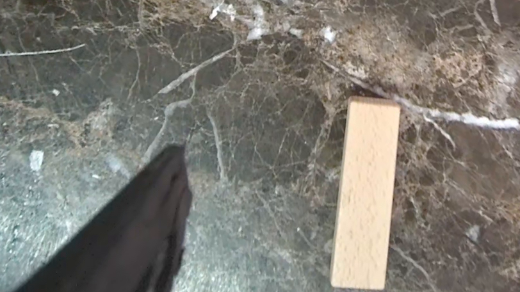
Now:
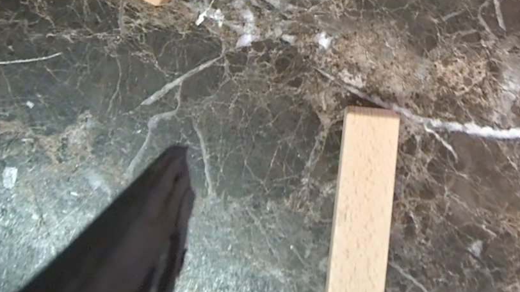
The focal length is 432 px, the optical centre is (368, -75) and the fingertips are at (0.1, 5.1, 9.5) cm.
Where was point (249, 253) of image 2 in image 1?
[258, 235]
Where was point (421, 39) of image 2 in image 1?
[421, 33]
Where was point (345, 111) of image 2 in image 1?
[349, 101]
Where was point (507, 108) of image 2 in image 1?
[502, 99]
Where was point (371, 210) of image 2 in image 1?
[374, 194]
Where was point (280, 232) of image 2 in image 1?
[288, 215]
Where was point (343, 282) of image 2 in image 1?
[347, 261]
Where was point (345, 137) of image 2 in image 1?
[349, 126]
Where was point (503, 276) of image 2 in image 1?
[500, 261]
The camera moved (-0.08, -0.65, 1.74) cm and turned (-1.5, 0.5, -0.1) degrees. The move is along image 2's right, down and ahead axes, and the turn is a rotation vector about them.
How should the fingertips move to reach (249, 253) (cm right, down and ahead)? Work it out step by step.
Same point in image 1: (258, 235)
Lens distortion: small
With the camera's turn undone = (258, 235) rotated by (1.5, -0.5, 0.1) degrees = (255, 219)
Disparity in y = 219 − 253 = -34 px
Pixels from centre = 219 − (-75) = 294 px
Depth = (focal length × move down − pixels from centre × move ahead) / disparity = (432 × (-0.65) − 294 × 1.74) / (-34) = (-280.8 − 511.56) / (-34) = -792.36 / (-34) = 23.3 cm
Right of the camera ≈ -6.5 cm
Down from the camera ≈ 16.6 cm
From the fingertips = (right, down, depth) − fingertips = (-6.5, 16.6, 23.3) − (0.1, 5.1, 9.5) = (-6.6, 11.5, 13.8) cm
Between the fingers? no
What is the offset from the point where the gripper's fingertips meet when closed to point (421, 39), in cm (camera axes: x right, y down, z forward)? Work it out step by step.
Same point in image 1: (421, 33)
Lens distortion: small
With the camera's turn undone = (421, 33) rotated by (1.5, -0.5, 0.1) degrees = (417, 21)
Disparity in y = 21 − 39 = -18 px
Pixels from centre = 21 − (-75) = 96 px
Depth = (focal length × move down − pixels from centre × move ahead) / disparity = (432 × (-0.65) − 96 × 1.74) / (-18) = (-280.8 − 167.04) / (-18) = -447.84 / (-18) = 24.9 cm
Right of the camera ≈ 3.0 cm
Down from the camera ≈ 6.1 cm
From the fingertips = (right, down, depth) − fingertips = (3.0, 6.1, 24.9) − (0.1, 5.1, 9.5) = (2.9, 1.0, 15.4) cm
Between the fingers? no
